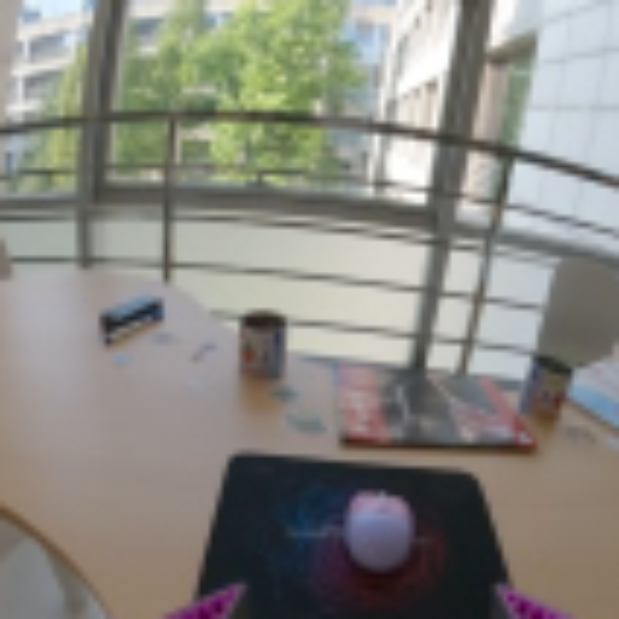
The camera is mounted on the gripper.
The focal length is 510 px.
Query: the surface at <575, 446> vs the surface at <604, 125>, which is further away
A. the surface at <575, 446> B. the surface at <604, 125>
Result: B. the surface at <604, 125>
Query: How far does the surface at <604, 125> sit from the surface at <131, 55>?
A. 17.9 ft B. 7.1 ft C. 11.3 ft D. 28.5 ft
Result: B. 7.1 ft
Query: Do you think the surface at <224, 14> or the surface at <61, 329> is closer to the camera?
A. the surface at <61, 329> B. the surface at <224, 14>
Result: A. the surface at <61, 329>
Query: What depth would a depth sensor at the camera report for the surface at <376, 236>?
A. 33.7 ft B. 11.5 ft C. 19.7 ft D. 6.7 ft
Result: D. 6.7 ft
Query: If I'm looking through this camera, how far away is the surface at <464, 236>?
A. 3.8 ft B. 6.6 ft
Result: B. 6.6 ft
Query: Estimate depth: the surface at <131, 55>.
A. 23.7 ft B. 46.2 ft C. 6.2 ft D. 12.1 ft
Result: C. 6.2 ft
